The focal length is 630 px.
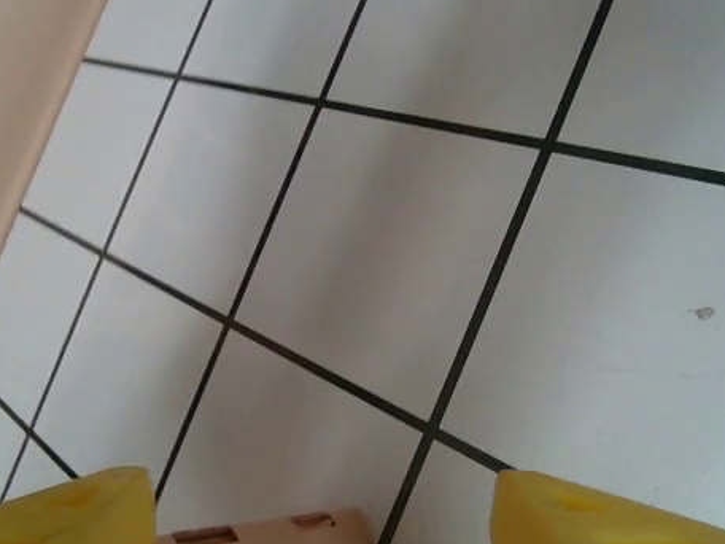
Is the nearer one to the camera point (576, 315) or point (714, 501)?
point (714, 501)

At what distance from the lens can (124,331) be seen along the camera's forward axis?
0.29 metres

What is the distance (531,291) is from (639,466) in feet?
0.19

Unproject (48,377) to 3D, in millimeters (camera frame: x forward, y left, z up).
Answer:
(315, 164, -55)

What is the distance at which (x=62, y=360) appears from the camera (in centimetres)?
31.2

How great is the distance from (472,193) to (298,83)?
0.336ft

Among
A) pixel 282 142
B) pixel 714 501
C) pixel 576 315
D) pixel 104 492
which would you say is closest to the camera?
pixel 104 492

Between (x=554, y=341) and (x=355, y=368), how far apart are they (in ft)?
0.23

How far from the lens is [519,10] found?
0.23m

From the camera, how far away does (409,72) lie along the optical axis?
24.4cm

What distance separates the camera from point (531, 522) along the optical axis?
3.18 inches

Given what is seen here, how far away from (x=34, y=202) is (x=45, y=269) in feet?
0.17

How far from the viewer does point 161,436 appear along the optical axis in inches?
10.42

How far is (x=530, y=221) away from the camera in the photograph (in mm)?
206

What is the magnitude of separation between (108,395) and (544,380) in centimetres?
20.0

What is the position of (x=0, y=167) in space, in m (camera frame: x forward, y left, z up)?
(0.378, 0.228, 0.066)

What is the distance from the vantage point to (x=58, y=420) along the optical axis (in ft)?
0.99

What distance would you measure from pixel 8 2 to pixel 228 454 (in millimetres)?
304

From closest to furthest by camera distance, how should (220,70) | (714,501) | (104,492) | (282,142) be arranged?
(104,492) → (714,501) → (282,142) → (220,70)

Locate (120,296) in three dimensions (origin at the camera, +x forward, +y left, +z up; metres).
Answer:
(0.300, 0.119, -0.012)

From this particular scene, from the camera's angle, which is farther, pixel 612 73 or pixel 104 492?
pixel 612 73

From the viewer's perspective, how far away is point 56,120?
37.3 centimetres

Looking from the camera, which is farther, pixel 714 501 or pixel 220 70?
pixel 220 70
